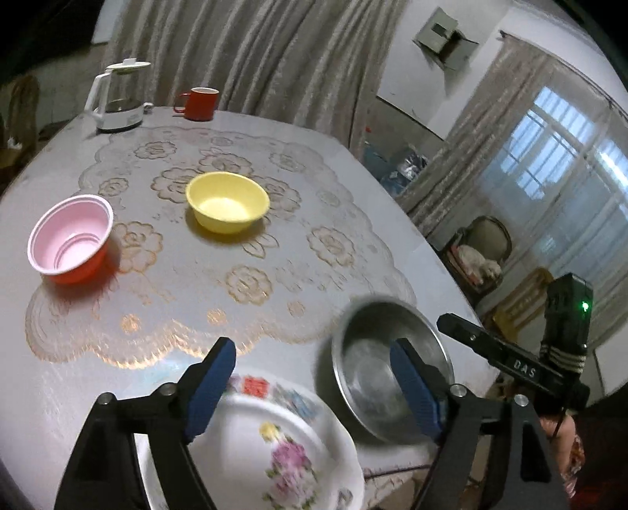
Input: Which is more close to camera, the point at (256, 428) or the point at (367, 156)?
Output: The point at (256, 428), I think.
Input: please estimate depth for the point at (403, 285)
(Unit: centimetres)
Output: Maybe 40.6 cm.
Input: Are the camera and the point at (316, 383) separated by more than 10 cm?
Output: yes
